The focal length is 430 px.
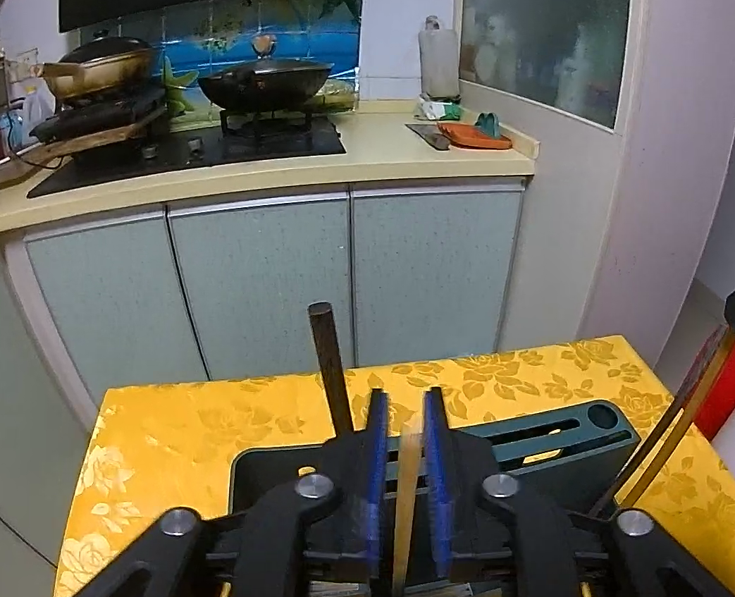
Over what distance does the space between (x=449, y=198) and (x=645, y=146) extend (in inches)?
16.15

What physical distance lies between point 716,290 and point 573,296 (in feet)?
5.11

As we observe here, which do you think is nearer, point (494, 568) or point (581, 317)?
point (494, 568)

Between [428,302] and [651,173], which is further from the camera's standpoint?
[428,302]

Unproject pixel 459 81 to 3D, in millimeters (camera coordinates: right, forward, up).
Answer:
(264, 1164, 650)

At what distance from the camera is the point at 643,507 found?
12.14 inches

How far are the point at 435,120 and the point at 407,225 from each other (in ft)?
1.46

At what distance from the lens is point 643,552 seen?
5.1cm

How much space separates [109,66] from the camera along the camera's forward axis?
2.431ft

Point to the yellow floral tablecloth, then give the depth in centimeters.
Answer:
[176,429], 40.3 centimeters

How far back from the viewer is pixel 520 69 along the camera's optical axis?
0.85m

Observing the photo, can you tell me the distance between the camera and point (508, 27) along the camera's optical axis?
867mm

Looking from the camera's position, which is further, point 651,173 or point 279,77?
point 279,77

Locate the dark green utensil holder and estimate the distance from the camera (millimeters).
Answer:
[550,429], 210 millimeters

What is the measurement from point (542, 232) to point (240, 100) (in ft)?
2.30

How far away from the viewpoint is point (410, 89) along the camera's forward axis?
4.113ft

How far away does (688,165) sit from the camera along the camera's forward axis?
59.7cm

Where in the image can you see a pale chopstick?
[405, 507]

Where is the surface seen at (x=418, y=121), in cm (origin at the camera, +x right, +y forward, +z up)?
(13.4, 112.4, 48.8)

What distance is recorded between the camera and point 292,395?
1.470 feet
